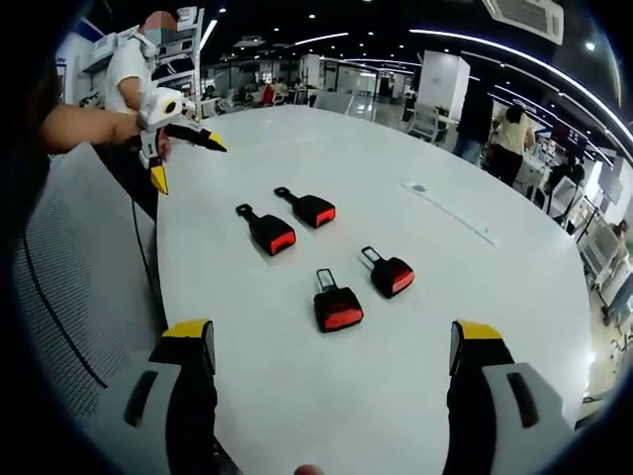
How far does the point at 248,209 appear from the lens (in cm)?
39.8

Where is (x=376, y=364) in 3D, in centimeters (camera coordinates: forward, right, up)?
(20.4, 6.2, -14.7)

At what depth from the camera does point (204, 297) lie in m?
0.252

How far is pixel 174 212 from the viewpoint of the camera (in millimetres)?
392

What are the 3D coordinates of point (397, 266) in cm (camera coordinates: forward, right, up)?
(28.1, 10.5, -4.2)

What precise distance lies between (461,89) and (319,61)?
4.233 meters

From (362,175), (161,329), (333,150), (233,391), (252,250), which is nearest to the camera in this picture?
(233,391)

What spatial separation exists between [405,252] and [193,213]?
43.5 centimetres

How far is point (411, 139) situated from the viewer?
101.7 cm

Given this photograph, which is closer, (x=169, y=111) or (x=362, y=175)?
(x=169, y=111)

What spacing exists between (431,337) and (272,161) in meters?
0.607

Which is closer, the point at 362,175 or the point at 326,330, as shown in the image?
the point at 326,330

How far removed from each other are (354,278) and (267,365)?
0.560ft

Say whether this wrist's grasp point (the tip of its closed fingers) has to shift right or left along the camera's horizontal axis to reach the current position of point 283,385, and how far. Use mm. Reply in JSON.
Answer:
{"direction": "left", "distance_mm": 46}

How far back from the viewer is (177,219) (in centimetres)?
37.4

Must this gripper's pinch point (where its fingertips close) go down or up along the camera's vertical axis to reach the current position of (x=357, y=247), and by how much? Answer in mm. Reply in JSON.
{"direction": "up", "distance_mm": 44}

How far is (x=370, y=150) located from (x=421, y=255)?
1.818ft

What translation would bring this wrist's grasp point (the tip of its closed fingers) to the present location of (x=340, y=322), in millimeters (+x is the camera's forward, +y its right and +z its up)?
(100, 16, -35)

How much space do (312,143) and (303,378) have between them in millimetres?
763

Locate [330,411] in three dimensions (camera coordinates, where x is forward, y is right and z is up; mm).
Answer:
(161, 8, -180)

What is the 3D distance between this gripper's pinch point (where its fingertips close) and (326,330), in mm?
113

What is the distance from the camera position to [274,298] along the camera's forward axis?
266 mm

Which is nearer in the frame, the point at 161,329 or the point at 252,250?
the point at 161,329

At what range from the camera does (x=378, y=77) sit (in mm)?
4731

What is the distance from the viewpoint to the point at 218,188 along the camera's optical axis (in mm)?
473

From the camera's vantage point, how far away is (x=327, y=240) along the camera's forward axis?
0.356 meters

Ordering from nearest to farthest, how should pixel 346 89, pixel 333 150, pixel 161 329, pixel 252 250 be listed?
pixel 161 329 → pixel 252 250 → pixel 333 150 → pixel 346 89
